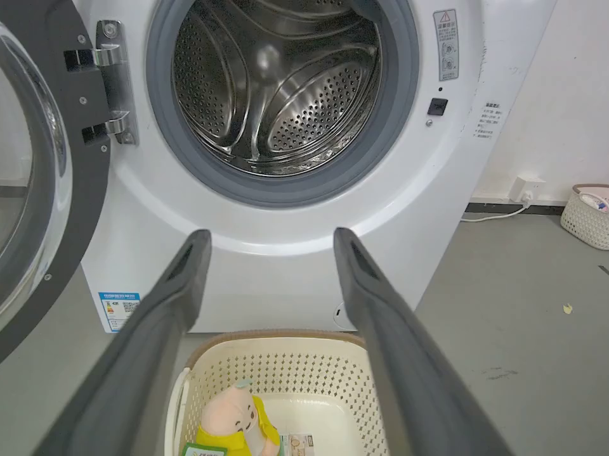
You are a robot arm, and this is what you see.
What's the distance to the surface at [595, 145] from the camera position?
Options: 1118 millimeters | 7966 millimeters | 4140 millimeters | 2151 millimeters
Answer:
1118 millimeters
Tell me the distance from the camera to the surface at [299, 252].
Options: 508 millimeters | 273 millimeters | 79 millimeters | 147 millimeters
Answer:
508 millimeters
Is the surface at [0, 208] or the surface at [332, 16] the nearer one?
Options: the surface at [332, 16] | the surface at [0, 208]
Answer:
the surface at [0, 208]
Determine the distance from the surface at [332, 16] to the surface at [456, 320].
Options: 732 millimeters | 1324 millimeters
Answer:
732 millimeters
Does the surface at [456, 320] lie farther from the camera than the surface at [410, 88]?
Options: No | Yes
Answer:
Yes
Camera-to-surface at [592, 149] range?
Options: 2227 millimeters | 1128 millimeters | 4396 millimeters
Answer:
1128 millimeters
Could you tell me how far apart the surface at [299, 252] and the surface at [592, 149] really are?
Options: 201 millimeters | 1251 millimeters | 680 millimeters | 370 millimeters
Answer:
1251 millimeters
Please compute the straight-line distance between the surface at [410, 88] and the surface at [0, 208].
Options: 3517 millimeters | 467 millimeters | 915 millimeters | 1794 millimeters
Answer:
467 millimeters
